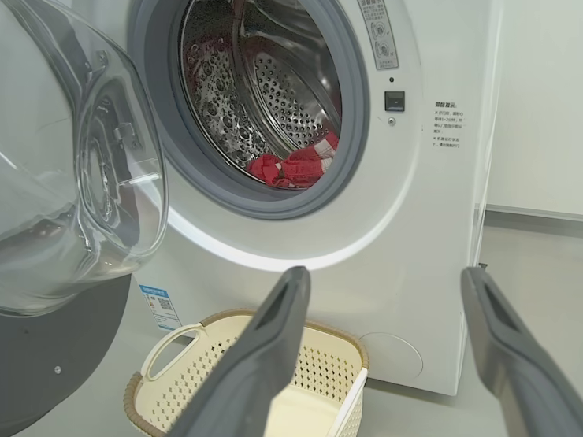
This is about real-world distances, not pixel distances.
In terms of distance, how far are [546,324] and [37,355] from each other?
0.80 m

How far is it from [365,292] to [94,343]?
0.32 meters

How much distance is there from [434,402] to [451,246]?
1.001 feet

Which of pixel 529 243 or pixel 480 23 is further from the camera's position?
pixel 529 243

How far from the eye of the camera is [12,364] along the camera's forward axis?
320mm

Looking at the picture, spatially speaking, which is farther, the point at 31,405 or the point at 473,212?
the point at 473,212

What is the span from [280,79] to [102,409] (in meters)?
0.73

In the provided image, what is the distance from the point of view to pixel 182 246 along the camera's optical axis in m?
0.65

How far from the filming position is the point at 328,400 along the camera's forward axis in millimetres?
605

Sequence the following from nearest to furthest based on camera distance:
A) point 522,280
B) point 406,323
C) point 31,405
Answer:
1. point 31,405
2. point 406,323
3. point 522,280

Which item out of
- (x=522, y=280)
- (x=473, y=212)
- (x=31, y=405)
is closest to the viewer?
(x=31, y=405)

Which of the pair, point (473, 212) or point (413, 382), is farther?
point (413, 382)

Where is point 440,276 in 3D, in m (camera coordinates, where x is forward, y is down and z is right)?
(0.469, 0.072, 0.188)

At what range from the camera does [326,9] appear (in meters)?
0.41

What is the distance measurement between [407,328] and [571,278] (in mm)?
568

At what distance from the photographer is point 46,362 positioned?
345 mm

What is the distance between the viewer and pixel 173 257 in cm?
67.5

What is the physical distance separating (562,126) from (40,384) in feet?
3.42

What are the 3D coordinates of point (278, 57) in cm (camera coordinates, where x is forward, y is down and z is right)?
(87.9, -33.4, -2.1)

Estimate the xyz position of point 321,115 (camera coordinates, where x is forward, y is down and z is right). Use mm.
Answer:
(870, -221, 66)

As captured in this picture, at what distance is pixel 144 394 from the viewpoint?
514mm

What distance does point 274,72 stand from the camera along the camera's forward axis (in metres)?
0.91

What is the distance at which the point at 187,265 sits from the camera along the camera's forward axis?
0.67m
